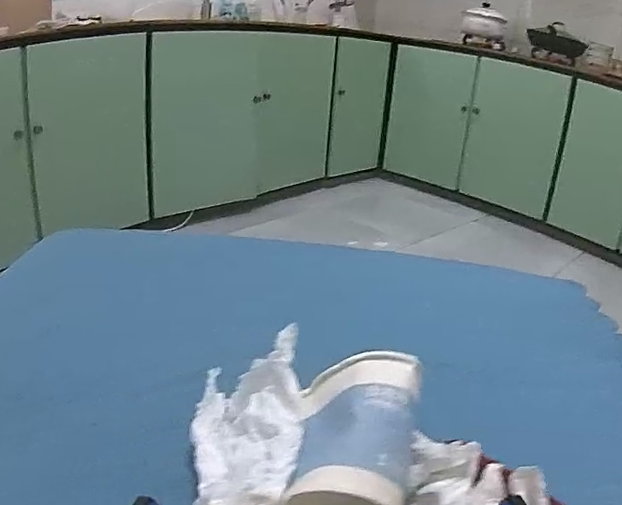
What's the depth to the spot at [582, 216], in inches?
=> It's 79.4in away.
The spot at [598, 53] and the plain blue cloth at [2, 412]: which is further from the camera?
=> The spot at [598, 53] lies farther out.
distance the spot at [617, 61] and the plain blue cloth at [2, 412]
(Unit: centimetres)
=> approx 240.2cm
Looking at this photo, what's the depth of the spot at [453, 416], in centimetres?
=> Its depth is about 27.5cm.
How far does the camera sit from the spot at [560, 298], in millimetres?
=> 420mm, roughly.
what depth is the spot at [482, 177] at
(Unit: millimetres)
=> Roughly 2314mm.
